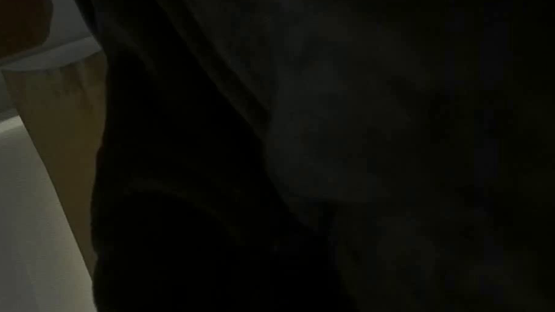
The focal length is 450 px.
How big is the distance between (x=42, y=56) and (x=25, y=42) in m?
0.123

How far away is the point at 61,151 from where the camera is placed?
2.866 ft

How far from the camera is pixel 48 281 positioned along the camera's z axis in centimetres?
87.8

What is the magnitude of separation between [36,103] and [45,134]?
8.3 cm

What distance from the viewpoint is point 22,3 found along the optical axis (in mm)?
827

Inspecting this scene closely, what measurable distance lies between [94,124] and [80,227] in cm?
24.2

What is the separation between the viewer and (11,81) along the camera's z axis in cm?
90.8

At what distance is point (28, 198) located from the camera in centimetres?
92.8

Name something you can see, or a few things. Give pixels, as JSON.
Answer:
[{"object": "robe", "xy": [368, 106]}]

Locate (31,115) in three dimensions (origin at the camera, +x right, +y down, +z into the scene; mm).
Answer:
(-506, -84, 887)

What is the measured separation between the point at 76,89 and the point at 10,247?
36.8 cm

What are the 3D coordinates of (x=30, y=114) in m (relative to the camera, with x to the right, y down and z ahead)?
(-0.508, -0.086, 0.889)

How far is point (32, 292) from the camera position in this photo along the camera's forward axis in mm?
870

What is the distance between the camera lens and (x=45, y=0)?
893mm

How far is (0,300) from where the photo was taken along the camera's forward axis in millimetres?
862
